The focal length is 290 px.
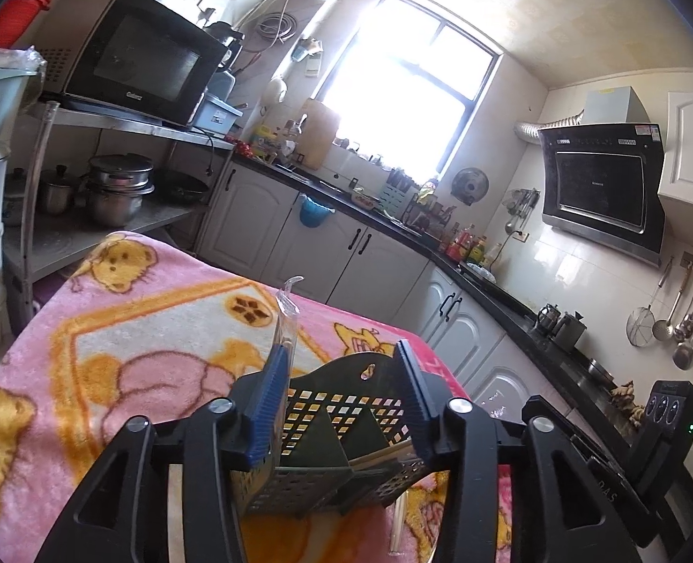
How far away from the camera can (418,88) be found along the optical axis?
188.1cm

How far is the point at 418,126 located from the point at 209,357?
2.229 metres

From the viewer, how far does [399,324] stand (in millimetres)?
1654

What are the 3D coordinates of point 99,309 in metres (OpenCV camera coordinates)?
(-0.331, 0.037, 0.281)

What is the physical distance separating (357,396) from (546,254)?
1.707 meters

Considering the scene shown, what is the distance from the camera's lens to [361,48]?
5.710 feet

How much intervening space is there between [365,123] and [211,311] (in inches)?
78.46

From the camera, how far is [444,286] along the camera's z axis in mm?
1388

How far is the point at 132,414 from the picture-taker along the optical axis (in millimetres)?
204

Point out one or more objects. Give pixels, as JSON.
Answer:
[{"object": "caddy", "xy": [337, 434]}, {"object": "clear-wrapped stick", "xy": [286, 322]}]

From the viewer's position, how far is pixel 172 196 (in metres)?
1.097

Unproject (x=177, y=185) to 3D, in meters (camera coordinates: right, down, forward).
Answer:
(-0.774, -0.444, 1.119)

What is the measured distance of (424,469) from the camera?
22.8 cm

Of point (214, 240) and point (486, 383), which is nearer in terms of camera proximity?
point (486, 383)

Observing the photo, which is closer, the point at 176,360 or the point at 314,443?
the point at 314,443

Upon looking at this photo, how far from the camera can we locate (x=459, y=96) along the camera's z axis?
190.2 cm

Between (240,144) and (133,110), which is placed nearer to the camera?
(133,110)

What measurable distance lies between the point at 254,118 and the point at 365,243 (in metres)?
1.103
